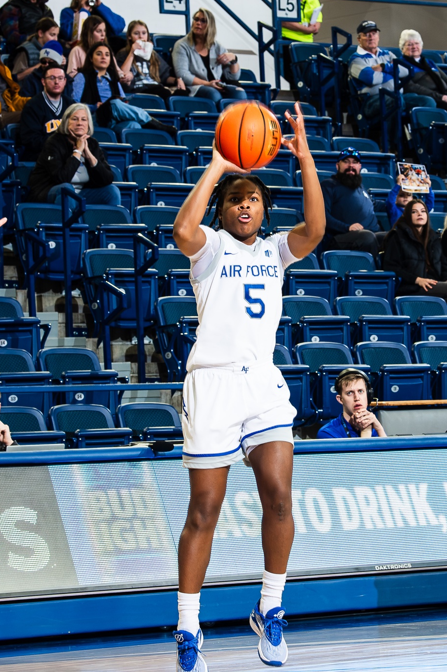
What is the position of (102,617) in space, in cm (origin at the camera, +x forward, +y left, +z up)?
(789, 50, -117)

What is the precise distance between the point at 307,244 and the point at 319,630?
5.83 ft

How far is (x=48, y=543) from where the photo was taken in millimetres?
7978

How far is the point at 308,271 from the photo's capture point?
16580 millimetres

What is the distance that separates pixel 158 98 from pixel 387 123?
379 cm

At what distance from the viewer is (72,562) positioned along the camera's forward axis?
7.98m

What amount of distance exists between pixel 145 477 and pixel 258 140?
212cm

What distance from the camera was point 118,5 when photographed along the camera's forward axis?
25.5 meters

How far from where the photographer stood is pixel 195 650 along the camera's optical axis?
609cm

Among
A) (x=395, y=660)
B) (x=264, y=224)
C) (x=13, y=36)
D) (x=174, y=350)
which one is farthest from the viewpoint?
(x=13, y=36)

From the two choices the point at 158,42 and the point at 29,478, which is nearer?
the point at 29,478

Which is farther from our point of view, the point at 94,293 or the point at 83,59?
the point at 83,59

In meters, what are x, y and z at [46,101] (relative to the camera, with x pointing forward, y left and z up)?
(18.22, 1.70, 2.25)

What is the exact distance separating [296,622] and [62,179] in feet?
29.4

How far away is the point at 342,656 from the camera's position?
6.74 meters

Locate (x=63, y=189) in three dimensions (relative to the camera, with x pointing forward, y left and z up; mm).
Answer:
(15629, 1321, 1210)

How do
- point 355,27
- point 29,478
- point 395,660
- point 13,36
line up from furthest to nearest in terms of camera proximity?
1. point 355,27
2. point 13,36
3. point 29,478
4. point 395,660

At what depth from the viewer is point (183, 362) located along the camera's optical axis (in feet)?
47.0

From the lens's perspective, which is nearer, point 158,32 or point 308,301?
point 308,301

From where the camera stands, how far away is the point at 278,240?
717 centimetres

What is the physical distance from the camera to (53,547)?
7.98 m

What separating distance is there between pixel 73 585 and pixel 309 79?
18339 mm

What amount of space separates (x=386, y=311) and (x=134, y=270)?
9.54 feet
